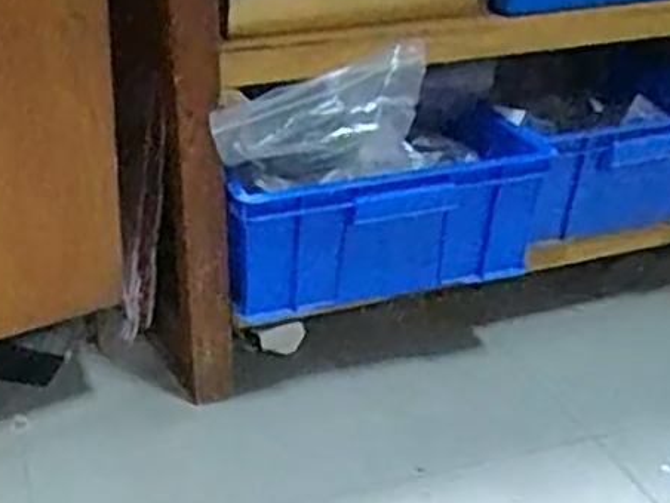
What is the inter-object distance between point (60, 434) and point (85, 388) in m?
0.076

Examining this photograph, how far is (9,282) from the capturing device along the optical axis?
83.3 cm

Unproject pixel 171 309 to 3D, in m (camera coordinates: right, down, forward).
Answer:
(-0.188, 0.066, 1.054)

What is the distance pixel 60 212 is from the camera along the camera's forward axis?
0.823 metres

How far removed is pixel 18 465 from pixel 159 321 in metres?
0.238

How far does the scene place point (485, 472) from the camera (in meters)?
0.955

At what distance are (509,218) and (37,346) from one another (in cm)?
55.1

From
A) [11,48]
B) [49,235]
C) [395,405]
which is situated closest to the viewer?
[11,48]

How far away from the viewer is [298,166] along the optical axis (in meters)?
0.895

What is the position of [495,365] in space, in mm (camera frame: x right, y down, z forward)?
(183, 134, 1106)

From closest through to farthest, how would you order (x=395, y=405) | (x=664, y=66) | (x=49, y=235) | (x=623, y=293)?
1. (x=49, y=235)
2. (x=395, y=405)
3. (x=664, y=66)
4. (x=623, y=293)

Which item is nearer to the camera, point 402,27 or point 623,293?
point 402,27

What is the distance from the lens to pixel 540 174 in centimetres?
101.6

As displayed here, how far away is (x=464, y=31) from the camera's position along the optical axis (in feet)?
3.142

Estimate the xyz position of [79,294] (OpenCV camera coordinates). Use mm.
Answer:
(-245, 40, 872)

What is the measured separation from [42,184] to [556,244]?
59.9 centimetres

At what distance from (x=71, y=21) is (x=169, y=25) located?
82 millimetres

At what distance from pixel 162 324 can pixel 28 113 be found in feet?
1.234

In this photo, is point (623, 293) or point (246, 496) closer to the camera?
point (246, 496)

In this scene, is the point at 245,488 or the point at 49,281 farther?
the point at 245,488

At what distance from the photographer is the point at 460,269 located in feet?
3.432

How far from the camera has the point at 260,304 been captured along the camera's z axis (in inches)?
37.17

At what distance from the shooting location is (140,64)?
84.4cm
